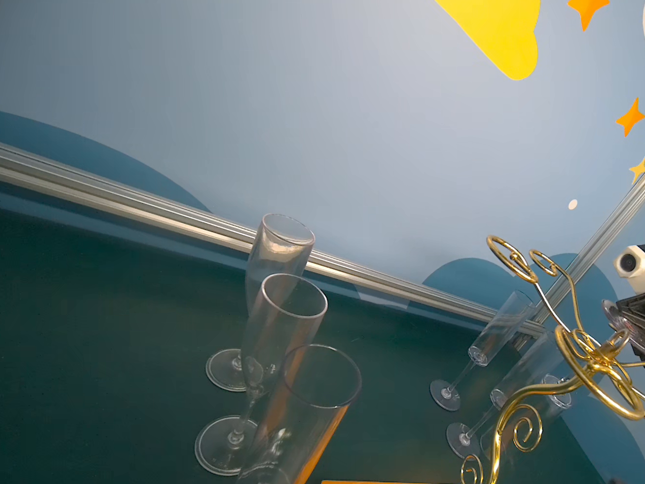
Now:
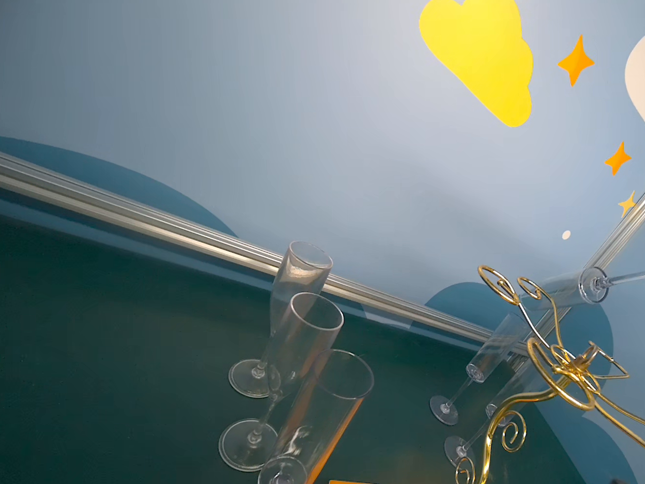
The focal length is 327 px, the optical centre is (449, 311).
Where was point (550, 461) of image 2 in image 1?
[556, 443]
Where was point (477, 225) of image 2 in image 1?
[477, 195]
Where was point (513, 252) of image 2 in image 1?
[516, 225]
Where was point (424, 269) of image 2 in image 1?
[421, 245]
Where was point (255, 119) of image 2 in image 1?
[218, 72]
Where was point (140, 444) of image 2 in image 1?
[101, 452]
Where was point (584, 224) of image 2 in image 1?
[592, 192]
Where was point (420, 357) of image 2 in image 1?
[419, 339]
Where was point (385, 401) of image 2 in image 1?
[382, 388]
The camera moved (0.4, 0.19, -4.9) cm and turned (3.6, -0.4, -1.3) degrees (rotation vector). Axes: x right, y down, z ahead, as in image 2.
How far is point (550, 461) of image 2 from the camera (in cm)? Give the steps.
Match in image 1: (556, 443)
Lens distortion: small, but non-square pixels can throw off triangulation
Depth by eye: about 77.8 cm
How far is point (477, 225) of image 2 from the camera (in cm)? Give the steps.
Match in image 1: (477, 195)
Lens distortion: small, but non-square pixels can throw off triangulation
Depth by eye: about 73.9 cm
